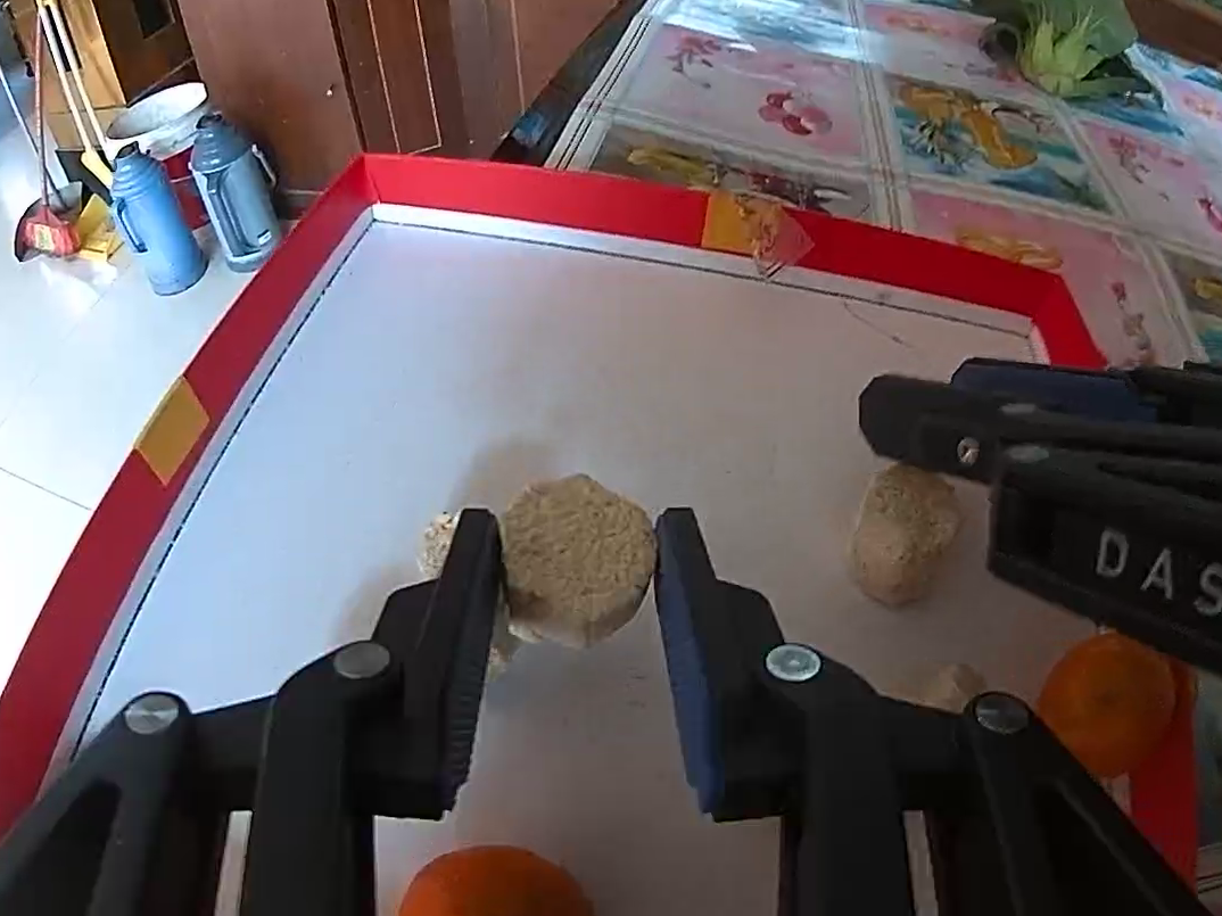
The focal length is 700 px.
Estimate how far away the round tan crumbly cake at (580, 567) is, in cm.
11.9
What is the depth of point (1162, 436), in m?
0.07
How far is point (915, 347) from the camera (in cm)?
21.2
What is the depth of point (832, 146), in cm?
31.6
